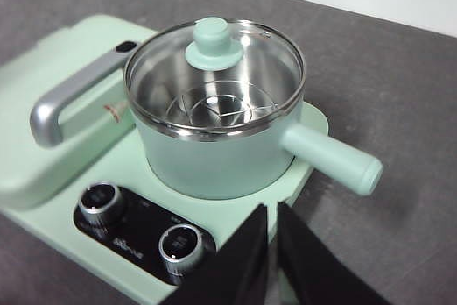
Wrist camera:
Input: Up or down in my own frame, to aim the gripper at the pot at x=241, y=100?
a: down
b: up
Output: a
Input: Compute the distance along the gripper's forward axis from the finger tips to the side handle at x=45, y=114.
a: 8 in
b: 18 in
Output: a
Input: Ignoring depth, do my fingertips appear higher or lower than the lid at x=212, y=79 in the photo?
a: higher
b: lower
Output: b
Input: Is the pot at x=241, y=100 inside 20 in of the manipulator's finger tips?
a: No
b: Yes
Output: b
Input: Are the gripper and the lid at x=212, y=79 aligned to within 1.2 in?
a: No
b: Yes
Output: a
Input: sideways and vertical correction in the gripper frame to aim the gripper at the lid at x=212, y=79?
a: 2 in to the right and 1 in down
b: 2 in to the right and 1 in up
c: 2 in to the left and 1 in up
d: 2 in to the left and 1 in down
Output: d
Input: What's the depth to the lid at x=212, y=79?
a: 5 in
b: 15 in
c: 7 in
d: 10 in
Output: b
